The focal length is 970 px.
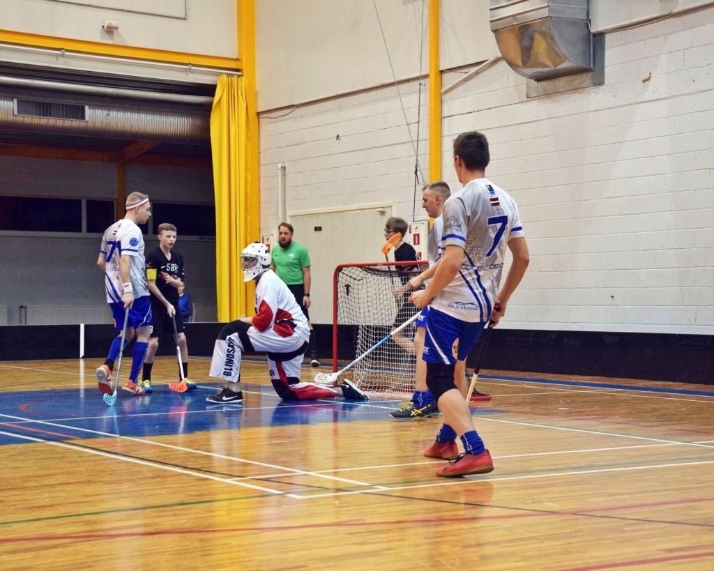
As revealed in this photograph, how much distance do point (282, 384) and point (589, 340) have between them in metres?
3.68

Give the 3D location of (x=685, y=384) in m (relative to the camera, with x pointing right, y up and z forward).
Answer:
(2.99, -0.90, 8.82)

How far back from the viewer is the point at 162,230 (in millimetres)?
8508

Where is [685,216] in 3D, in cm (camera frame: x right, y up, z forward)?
(300, 63, 887)

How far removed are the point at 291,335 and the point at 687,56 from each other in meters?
4.56

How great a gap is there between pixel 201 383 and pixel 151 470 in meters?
4.82

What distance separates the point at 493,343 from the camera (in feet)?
35.7

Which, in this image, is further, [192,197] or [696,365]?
[192,197]

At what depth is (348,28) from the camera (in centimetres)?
1271

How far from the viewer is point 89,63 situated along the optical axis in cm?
1306

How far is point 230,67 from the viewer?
14.1 meters

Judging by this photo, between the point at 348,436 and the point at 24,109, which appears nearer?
the point at 348,436

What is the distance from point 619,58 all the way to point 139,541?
25.3 ft

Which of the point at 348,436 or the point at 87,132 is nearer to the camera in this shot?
the point at 348,436

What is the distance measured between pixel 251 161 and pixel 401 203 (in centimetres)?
322

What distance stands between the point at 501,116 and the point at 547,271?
5.96 ft

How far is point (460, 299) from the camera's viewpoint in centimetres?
433

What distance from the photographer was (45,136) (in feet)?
53.7

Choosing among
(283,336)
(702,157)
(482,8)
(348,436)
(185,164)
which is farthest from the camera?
(185,164)

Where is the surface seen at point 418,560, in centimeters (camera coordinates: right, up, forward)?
(18, -81, 284)

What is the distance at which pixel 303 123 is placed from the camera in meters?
13.5

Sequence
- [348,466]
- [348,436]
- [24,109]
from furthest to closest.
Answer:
[24,109] > [348,436] > [348,466]

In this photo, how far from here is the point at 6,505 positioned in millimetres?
3707
